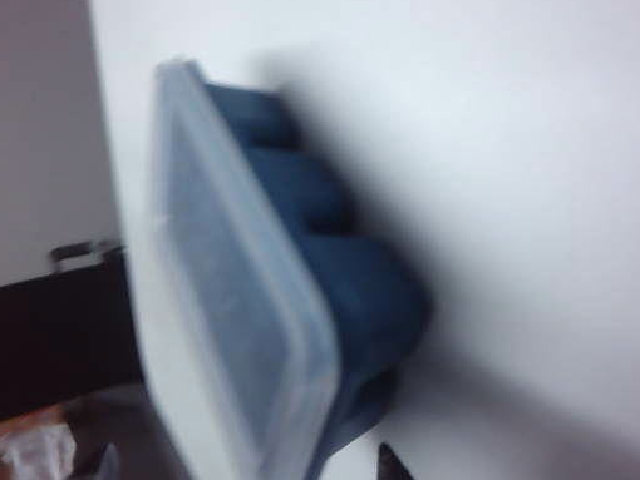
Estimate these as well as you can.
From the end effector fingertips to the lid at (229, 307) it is 6.3 cm.
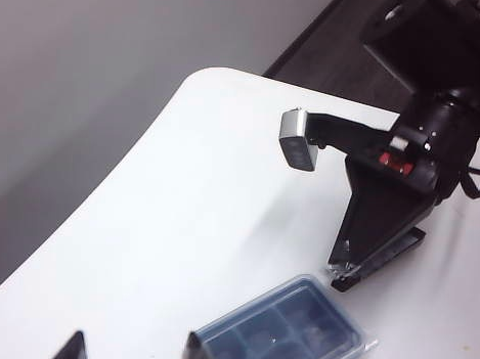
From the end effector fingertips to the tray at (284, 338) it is 27.9 cm.
